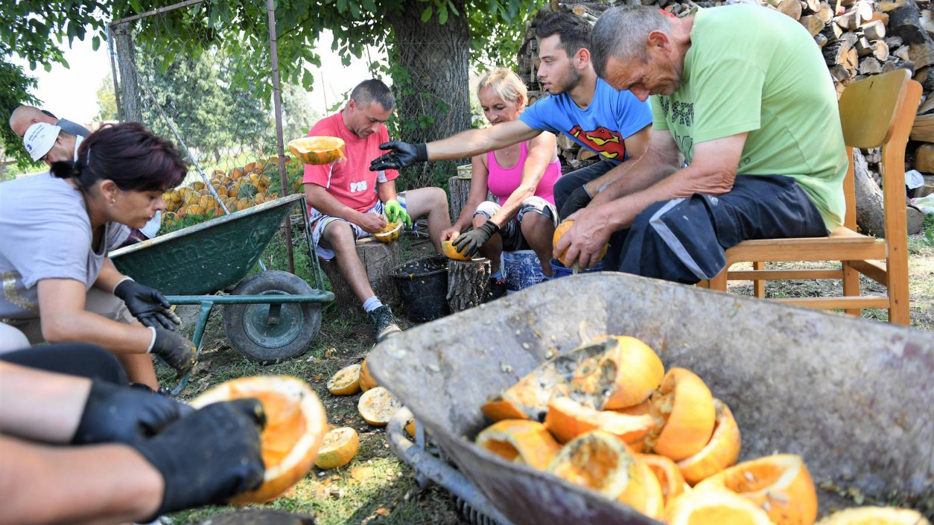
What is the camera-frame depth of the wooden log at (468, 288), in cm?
370.7
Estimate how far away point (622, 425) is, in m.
1.396
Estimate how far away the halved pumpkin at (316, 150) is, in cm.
369.3
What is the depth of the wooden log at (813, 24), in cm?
497.3
